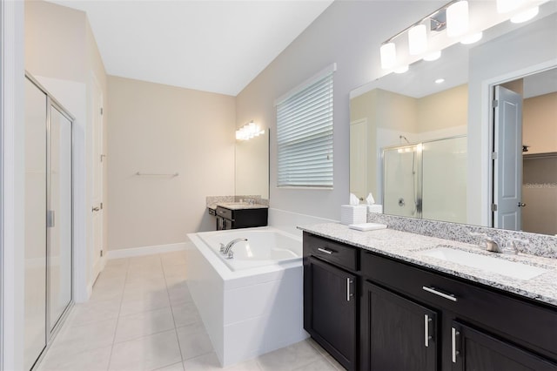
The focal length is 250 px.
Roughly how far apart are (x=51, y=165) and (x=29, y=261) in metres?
0.75

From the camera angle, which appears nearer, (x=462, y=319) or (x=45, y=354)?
(x=462, y=319)

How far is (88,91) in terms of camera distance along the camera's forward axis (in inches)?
101

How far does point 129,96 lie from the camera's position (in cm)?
385

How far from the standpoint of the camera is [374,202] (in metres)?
1.93

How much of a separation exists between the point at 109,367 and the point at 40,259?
2.69 feet

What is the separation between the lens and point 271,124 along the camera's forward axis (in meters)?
3.38

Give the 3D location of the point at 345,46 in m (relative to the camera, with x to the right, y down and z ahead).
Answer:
(0.58, -1.18, 2.17)

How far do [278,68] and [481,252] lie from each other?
2.85 metres

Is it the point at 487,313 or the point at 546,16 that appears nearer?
the point at 487,313

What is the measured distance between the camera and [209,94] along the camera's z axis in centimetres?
441

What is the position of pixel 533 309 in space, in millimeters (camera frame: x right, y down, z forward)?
(744, 361, 739)

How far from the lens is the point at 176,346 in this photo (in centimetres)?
177

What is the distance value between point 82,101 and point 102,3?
898mm

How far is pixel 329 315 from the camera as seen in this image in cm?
157

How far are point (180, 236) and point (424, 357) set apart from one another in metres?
3.90

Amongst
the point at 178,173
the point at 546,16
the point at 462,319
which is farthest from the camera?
the point at 178,173

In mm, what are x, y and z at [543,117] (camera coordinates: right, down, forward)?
(1166, -301, 1117)

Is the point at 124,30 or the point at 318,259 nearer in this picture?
the point at 318,259

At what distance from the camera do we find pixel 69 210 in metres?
2.29

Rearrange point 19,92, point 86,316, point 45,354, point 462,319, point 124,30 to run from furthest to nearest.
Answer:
point 124,30 > point 86,316 > point 45,354 > point 462,319 > point 19,92

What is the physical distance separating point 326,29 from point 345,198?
1591 mm

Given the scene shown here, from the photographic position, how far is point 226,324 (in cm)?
157
